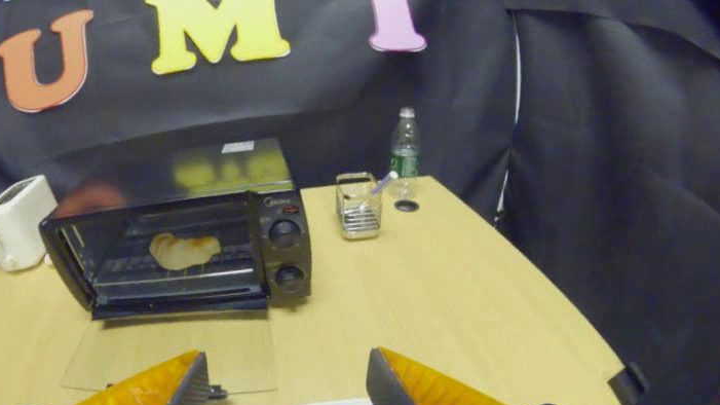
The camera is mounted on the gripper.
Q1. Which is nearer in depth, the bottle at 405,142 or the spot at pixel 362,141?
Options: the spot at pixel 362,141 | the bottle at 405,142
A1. the bottle at 405,142

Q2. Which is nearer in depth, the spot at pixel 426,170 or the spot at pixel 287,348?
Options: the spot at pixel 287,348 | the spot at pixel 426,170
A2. the spot at pixel 287,348

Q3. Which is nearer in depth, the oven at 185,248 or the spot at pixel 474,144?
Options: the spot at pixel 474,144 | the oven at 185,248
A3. the oven at 185,248

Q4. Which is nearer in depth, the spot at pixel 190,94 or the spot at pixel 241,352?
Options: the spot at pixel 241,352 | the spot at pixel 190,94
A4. the spot at pixel 241,352

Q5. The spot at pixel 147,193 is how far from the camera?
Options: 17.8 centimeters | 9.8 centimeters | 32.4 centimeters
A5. 32.4 centimeters

